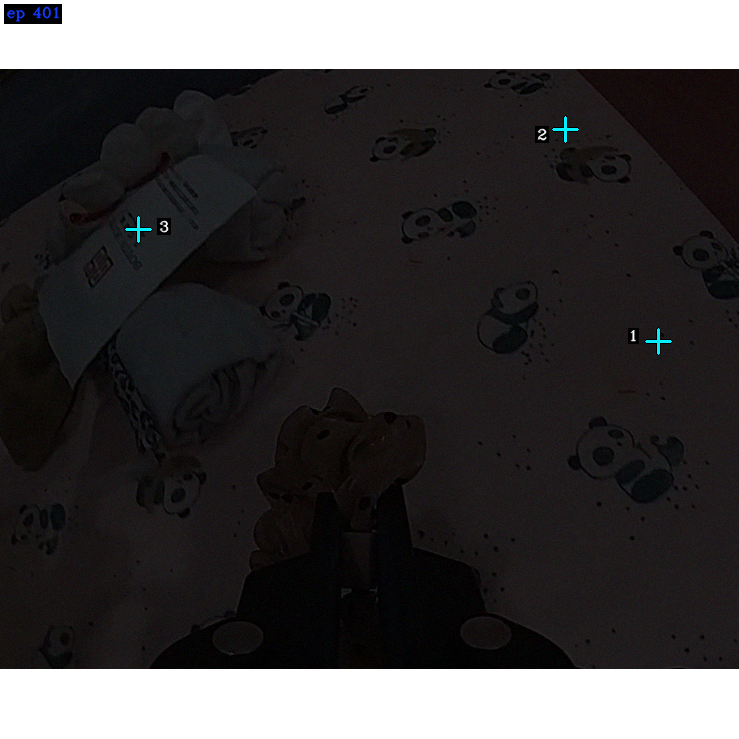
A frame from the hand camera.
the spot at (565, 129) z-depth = 279 mm.
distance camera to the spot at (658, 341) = 203 mm.
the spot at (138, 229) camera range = 244 mm.
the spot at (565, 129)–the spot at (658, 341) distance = 129 mm.
